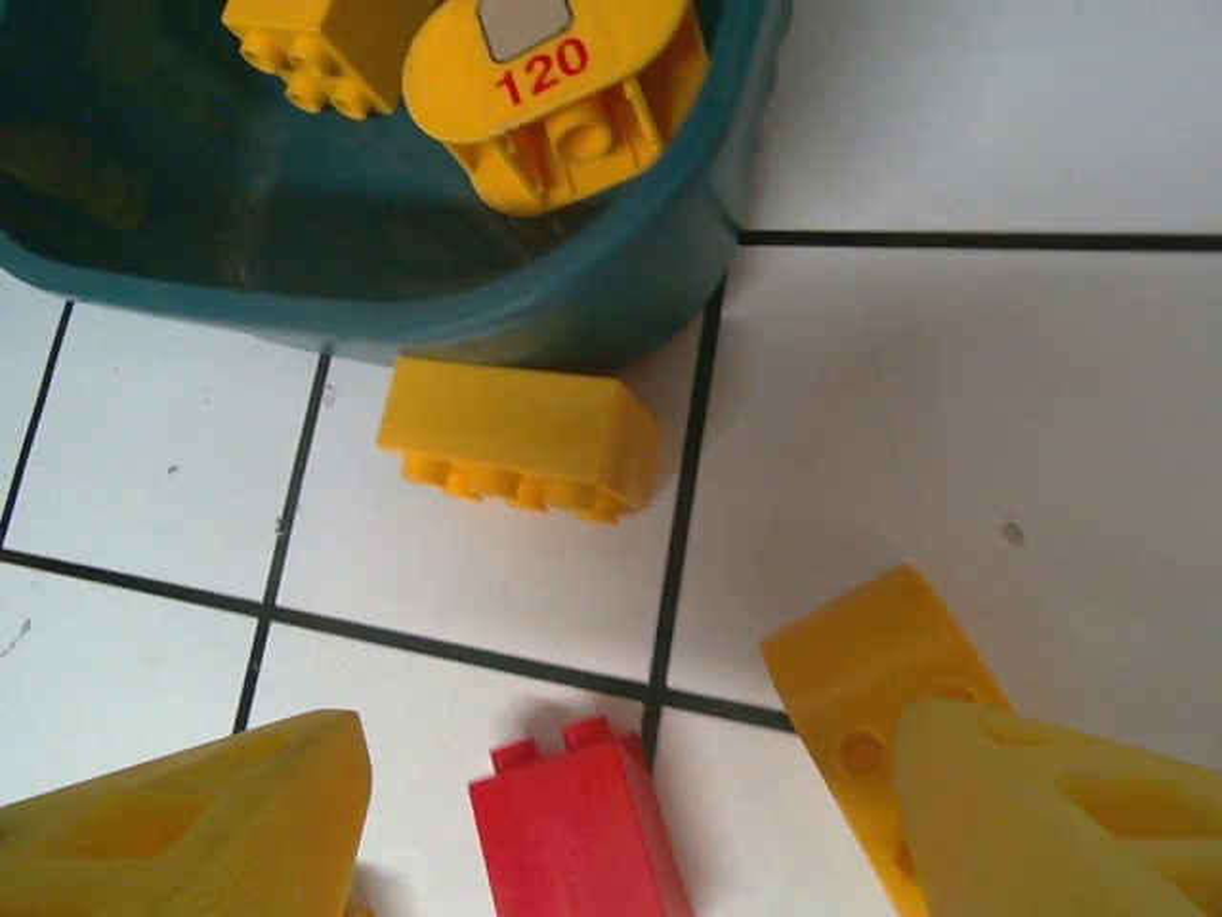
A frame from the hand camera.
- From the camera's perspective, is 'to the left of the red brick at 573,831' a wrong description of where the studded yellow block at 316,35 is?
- No.
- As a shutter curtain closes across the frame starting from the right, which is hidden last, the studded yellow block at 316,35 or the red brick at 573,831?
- The studded yellow block.
